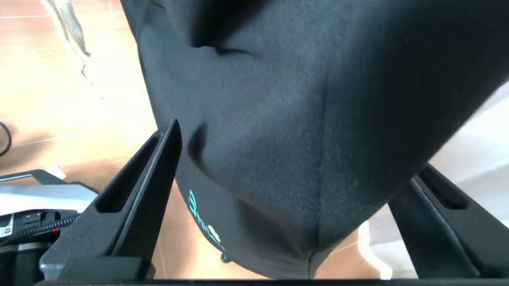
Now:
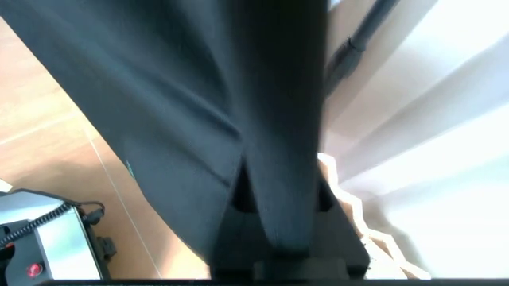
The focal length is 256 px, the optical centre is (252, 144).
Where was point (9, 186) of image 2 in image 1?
[64, 175]
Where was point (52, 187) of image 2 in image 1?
[98, 185]
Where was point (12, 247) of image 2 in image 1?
[57, 232]
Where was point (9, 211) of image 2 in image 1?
[63, 199]
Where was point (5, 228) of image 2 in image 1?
[57, 213]
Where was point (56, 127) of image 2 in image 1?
[115, 133]
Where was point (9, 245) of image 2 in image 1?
[56, 229]
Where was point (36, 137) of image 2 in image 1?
[98, 138]
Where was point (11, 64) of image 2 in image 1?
[97, 73]
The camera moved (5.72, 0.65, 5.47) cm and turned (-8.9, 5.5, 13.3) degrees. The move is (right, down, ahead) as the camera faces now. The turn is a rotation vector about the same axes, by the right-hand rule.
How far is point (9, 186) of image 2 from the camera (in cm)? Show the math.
In image 1: (64, 175)
Lens distortion: too large to triangulate
Estimated depth ≈ 90.6 cm
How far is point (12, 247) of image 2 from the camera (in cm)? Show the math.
In image 1: (57, 232)
Lens distortion: too large to triangulate
Estimated depth ≈ 65.0 cm
